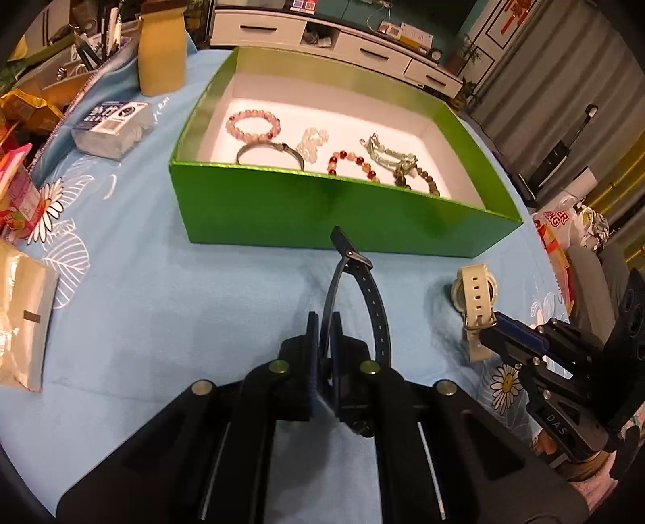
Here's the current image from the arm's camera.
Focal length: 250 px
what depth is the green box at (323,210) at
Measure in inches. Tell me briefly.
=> The depth at the green box at (323,210) is 5.5 in.
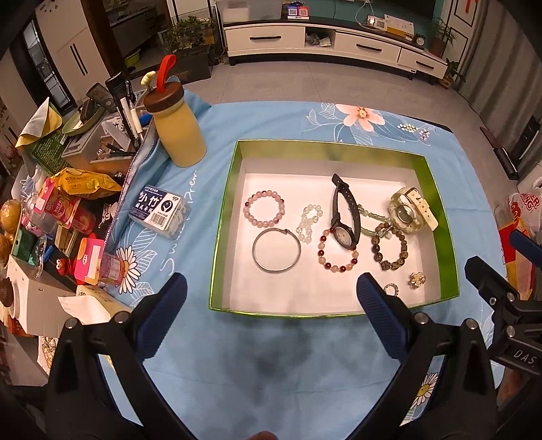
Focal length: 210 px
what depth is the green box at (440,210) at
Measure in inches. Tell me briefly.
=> The depth at the green box at (440,210) is 8.1 in.
